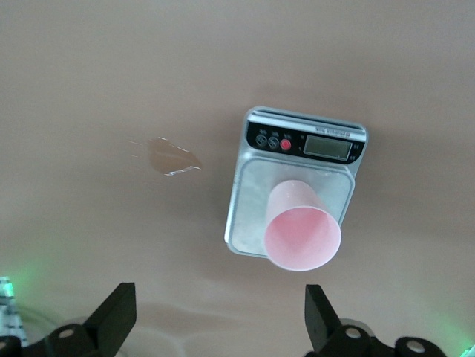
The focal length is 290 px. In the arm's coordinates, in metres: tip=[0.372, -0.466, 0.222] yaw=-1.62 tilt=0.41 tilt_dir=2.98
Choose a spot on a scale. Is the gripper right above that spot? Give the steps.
Scale: at (286, 145)
Where the gripper would land: (238, 150)
Gap right in the picture ≈ 0.057 m
Gap up in the picture ≈ 0.006 m
Picture right, in the arm's axes = (cos(yaw), sin(yaw)) = (cos(-1.62), sin(-1.62)) = (-0.049, -0.999)
Picture up, in the arm's axes = (-sin(yaw), cos(yaw)) = (0.999, -0.049)
Move = gap right * picture right + gap up * picture up = 0.057 * (-0.049, -0.999) + 0.006 * (0.999, -0.049) = (0.003, -0.057) m
Goal = tip + move = (0.372, -0.466) + (0.003, -0.057) = (0.375, -0.523) m
Length of the move = sqrt(0.003^2 + (-0.057)^2) = 0.057 m
Lined up (within 0.02 m)? 0.057 >= 0.02, so no
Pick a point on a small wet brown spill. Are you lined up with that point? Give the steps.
Small wet brown spill: at (171, 160)
Where the gripper would land: (238, 150)
Gap right in the picture ≈ -0.090 m
Gap up in the picture ≈ -0.021 m
Picture right, in the arm's axes = (cos(yaw), sin(yaw)) = (cos(-1.62), sin(-1.62)) = (-0.049, -0.999)
Picture up, in the arm's axes = (-sin(yaw), cos(yaw)) = (0.999, -0.049)
Move = gap right * picture right + gap up * picture up = -0.090 * (-0.049, -0.999) + (-0.021) * (0.999, -0.049) = (-0.017, 0.091) m
Goal = tip + move = (0.372, -0.466) + (-0.017, 0.091) = (0.355, -0.375) m
Length of the move = sqrt((-0.017)^2 + 0.091^2) = 0.093 m
Lined up (within 0.02 m)? 0.093 >= 0.02, so no
